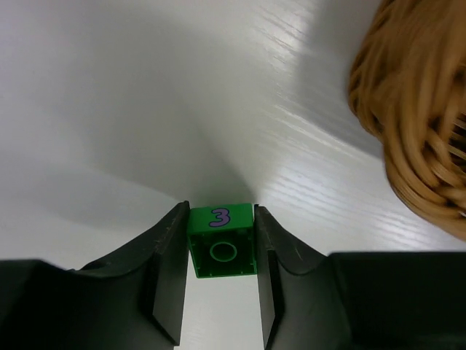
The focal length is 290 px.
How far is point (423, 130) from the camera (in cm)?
7.2
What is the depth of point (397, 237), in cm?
17.0
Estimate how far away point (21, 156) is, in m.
0.139
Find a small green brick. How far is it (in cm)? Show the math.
Pixel: (220, 232)
Edge pixels: (218, 206), (223, 276)
Size in pixels = sqrt((223 - 218)**2 + (276 - 206)**2) = 70 px
Actual size ~ 3.4 cm
Distance = focal length * actual size / size in pixels = 290 * 3.4 / 70 = 14.1 cm
